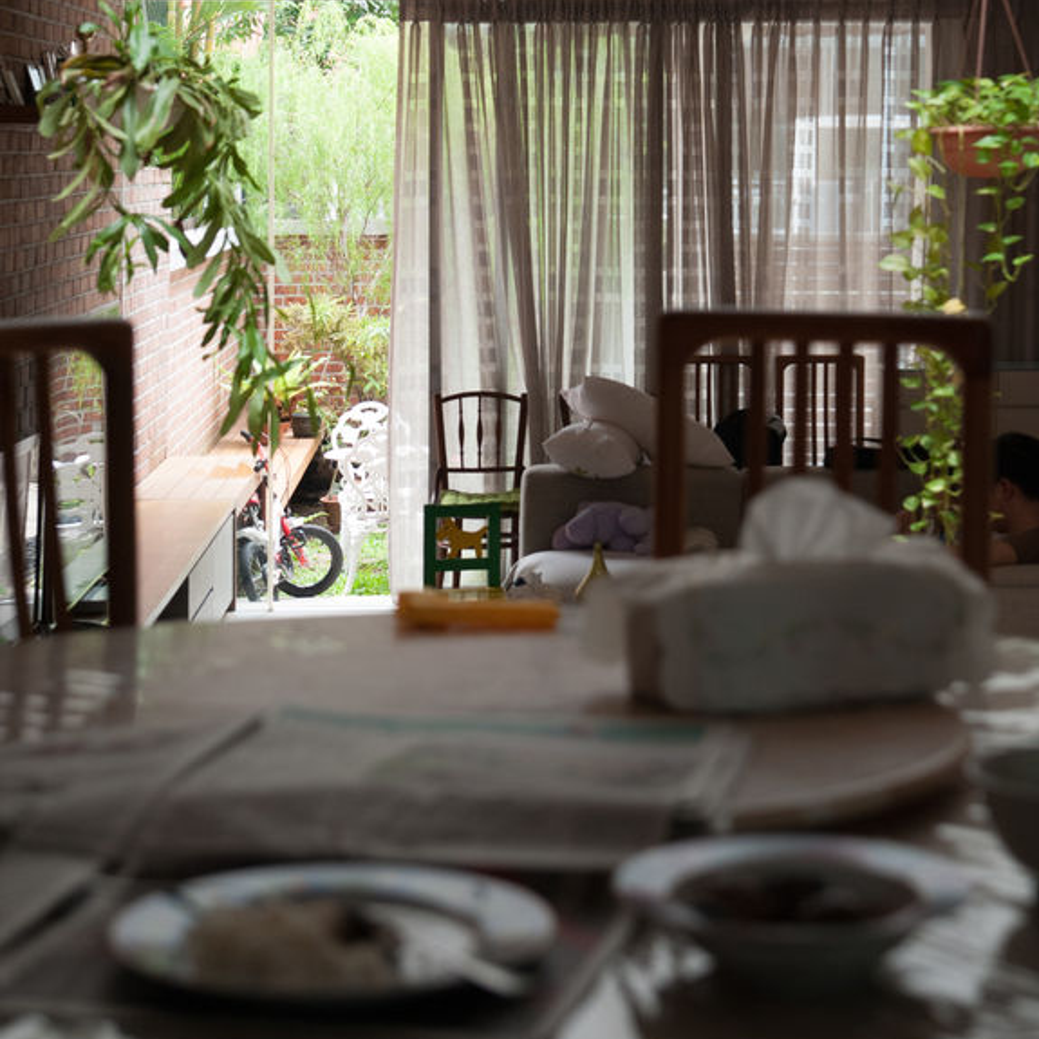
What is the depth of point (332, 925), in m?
1.141
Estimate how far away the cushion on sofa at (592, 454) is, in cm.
637.1
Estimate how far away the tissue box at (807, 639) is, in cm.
150.0
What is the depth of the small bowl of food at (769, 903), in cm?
112.7
